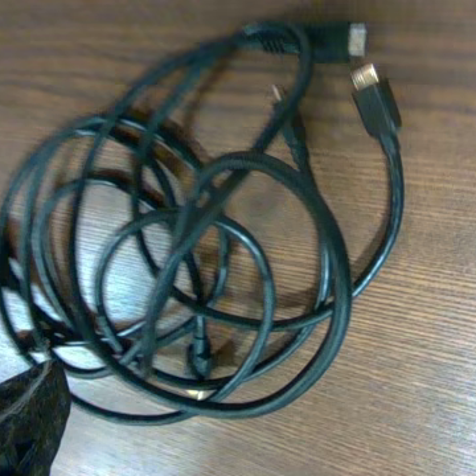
Measure the width of the black connector at x=373, y=93 from the image. Measure in cm. Reply in plain English.

1.4 centimeters wide.

